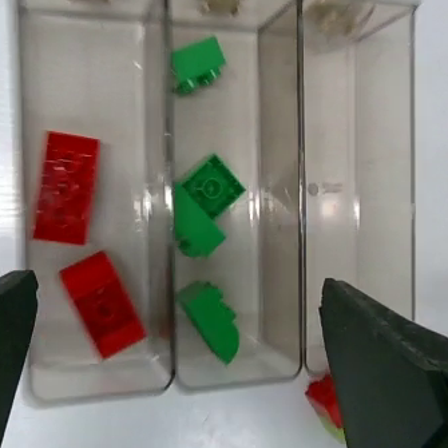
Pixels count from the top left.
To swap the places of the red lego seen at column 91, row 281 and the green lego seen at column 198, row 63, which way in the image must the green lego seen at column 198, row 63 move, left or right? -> left
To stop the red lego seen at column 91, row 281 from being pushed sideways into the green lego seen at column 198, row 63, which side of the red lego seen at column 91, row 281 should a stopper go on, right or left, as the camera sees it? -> right
